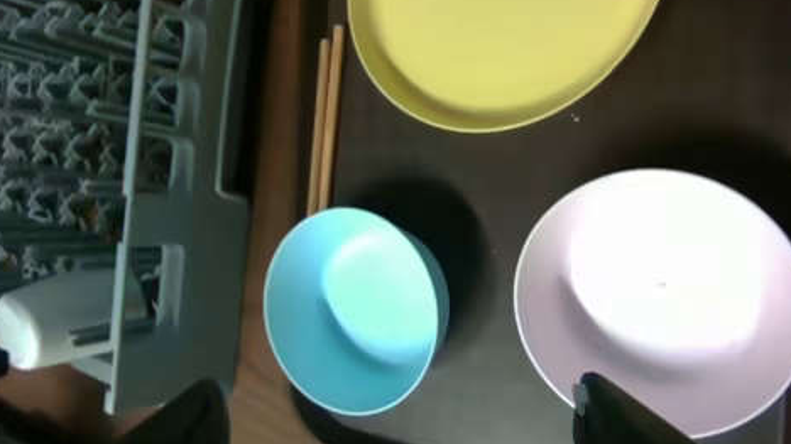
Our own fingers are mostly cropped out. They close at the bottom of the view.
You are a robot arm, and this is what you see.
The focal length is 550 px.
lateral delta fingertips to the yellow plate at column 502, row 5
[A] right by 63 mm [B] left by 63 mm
A
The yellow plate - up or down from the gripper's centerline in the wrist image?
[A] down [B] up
B
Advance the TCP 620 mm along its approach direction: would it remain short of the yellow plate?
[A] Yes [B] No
B
